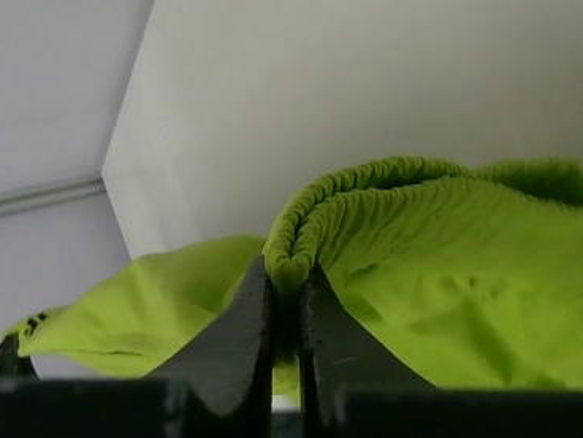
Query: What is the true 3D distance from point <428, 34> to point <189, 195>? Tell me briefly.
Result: Somewhere around 40.2 centimetres.
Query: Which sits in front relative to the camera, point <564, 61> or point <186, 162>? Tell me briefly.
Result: Point <564, 61>, I think.
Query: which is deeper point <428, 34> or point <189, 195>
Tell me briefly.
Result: Probably point <189, 195>.
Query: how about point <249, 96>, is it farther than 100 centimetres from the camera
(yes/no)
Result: no
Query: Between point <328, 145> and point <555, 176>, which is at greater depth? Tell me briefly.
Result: I'd go with point <328, 145>.
